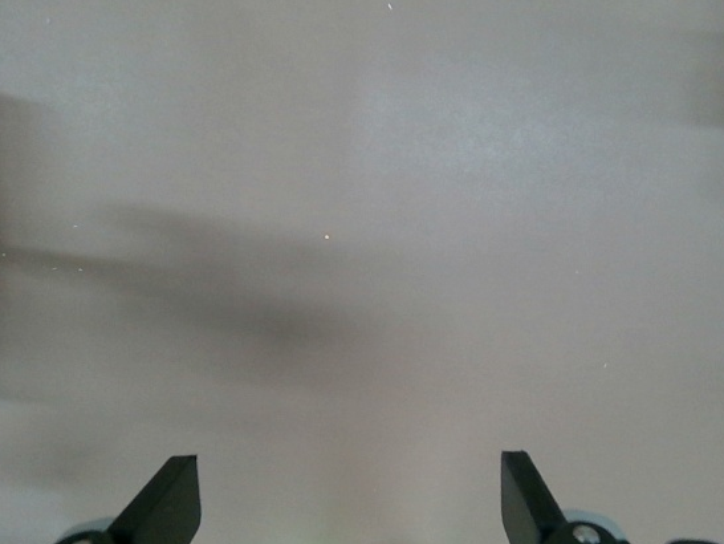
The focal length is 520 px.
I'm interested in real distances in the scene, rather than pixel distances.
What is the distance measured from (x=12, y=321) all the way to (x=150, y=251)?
21.2 cm

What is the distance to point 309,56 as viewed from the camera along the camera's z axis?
1.963 ft

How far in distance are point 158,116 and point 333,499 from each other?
542mm

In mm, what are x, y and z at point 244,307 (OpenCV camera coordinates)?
(-148, 45, 657)

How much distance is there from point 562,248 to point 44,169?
0.643 meters

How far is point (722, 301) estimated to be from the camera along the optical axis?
61.5 cm

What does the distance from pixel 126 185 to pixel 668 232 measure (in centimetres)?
66.5

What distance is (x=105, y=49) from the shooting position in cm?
61.2

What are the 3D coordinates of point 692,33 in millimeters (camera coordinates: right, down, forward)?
(377, -271, 564)

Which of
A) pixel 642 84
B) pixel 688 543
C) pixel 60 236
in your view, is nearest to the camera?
pixel 688 543

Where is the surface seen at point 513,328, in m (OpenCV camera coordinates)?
(0.192, 0.071, 0.639)

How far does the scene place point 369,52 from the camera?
59.3 cm

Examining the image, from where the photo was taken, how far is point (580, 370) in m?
0.643

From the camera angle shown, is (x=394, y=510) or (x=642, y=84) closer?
(x=642, y=84)

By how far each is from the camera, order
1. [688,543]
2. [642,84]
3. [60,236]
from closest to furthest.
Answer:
[688,543]
[642,84]
[60,236]

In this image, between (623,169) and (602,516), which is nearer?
(623,169)

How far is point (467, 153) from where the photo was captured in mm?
605

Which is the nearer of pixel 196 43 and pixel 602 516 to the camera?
pixel 196 43

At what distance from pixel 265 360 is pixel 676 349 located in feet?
1.724

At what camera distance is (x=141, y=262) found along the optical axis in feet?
2.152

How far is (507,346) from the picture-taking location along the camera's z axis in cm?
64.4

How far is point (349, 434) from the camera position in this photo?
0.680m

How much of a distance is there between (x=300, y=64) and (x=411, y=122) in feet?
0.479
